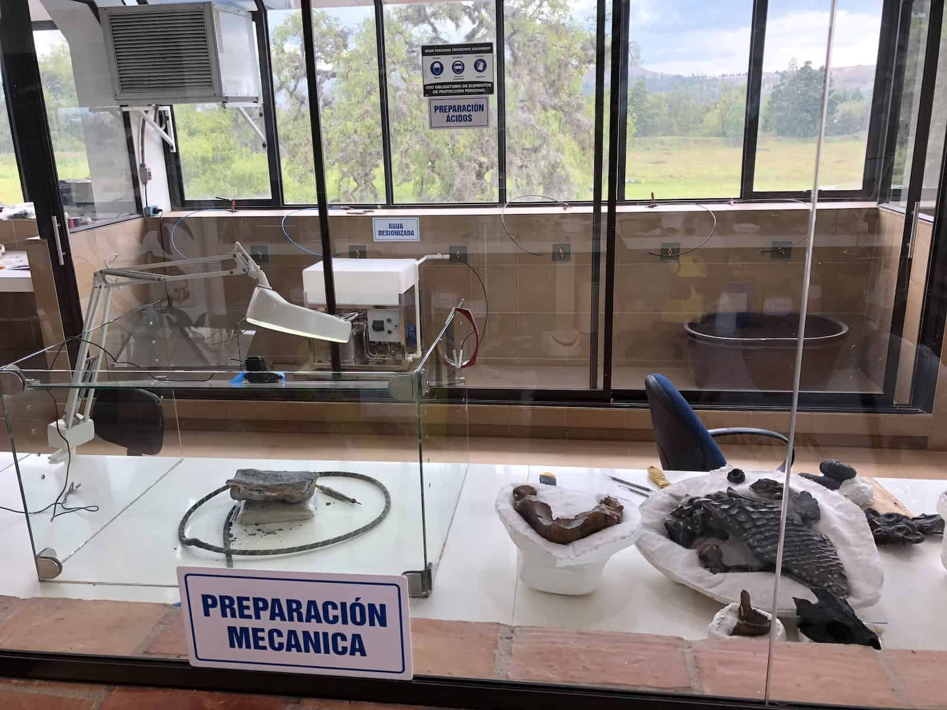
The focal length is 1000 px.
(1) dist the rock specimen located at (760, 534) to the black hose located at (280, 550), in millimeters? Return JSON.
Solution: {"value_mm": 1004}
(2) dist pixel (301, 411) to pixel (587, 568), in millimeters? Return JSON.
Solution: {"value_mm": 721}
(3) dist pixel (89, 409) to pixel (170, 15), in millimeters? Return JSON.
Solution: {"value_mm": 1208}
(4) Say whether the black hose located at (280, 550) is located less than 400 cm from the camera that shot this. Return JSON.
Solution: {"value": true}
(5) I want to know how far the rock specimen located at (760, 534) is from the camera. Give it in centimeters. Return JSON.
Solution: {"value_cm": 208.7}
